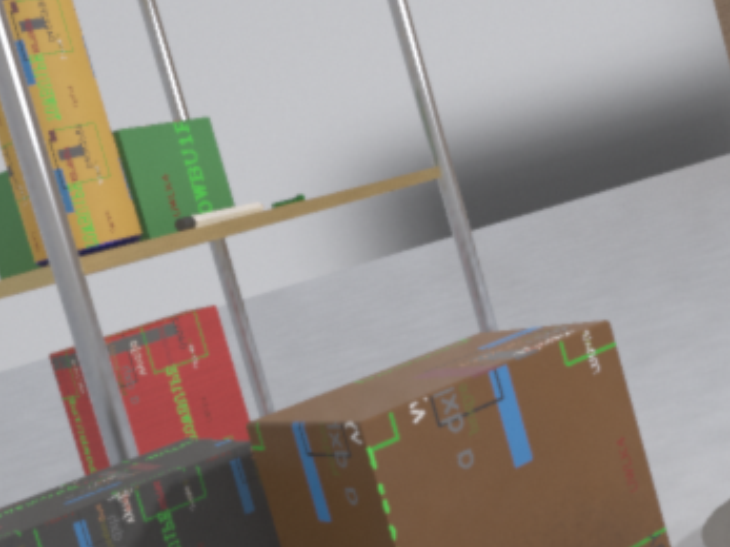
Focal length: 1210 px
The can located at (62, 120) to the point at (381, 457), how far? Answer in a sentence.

In the real scene, the can located at (62, 120) and the point at (381, 457) are separated by 0.337 metres, point to point.

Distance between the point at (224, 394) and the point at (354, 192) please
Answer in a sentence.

Between the point at (224, 394) and the point at (354, 192), the distance is 0.135 metres.

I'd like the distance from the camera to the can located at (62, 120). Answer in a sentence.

Measured from the camera, the can located at (62, 120) is 0.601 metres away.

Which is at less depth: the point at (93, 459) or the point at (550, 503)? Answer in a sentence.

Of the point at (93, 459) and the point at (550, 503), the camera is closer to the point at (550, 503).

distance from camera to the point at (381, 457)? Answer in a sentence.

The picture puts the point at (381, 457) at a depth of 0.324 metres.

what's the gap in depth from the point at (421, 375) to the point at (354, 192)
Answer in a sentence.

The difference in camera distance, the point at (354, 192) minus the point at (421, 375), is 0.328 metres.

